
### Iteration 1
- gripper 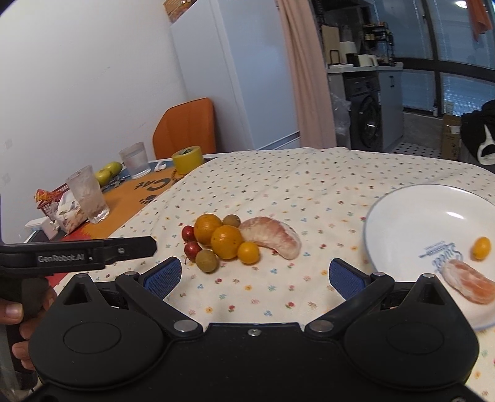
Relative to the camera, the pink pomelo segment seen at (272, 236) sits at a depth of 27.0 cm.

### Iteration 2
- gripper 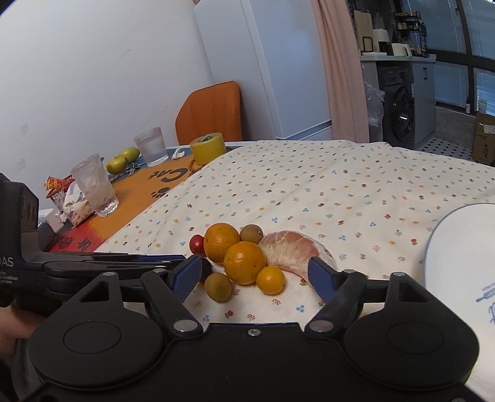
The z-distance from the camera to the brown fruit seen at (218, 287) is 19.5 cm.
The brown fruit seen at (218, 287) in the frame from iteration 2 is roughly 2.8 cm across.
